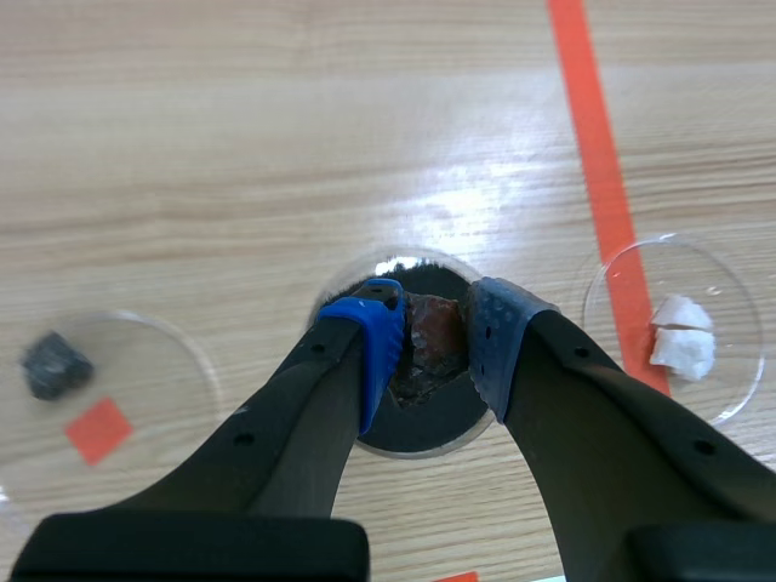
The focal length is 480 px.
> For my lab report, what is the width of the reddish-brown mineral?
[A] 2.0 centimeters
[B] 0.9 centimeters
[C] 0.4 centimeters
A
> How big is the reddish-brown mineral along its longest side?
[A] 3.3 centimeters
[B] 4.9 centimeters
A
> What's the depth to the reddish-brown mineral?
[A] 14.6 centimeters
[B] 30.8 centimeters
A
